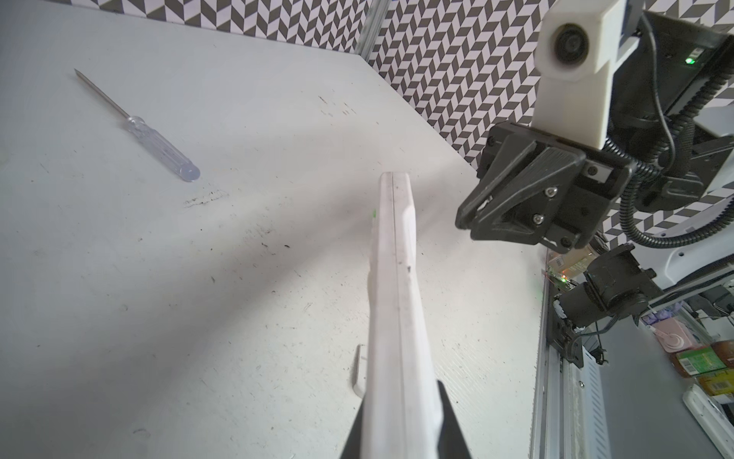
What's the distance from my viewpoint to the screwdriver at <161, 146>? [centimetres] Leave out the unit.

24.9

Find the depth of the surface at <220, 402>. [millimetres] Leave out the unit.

172

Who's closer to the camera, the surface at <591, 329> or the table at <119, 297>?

table at <119, 297>

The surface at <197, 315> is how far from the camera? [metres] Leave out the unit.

0.192

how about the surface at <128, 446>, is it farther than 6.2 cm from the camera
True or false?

True.

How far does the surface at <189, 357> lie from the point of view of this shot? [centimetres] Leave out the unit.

17.7

